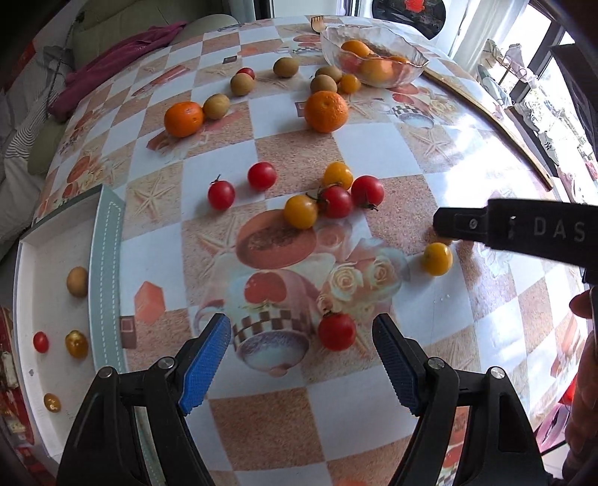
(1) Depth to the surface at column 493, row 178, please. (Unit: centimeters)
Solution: 16.9 cm.
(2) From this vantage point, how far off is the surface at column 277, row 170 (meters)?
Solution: 0.165 m.
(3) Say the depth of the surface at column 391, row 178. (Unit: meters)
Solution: 0.164 m.
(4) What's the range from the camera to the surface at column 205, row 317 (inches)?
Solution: 5.3 in.
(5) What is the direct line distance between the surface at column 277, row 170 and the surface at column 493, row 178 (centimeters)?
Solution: 21.9 cm.
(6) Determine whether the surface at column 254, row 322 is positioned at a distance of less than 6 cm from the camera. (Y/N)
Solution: N.
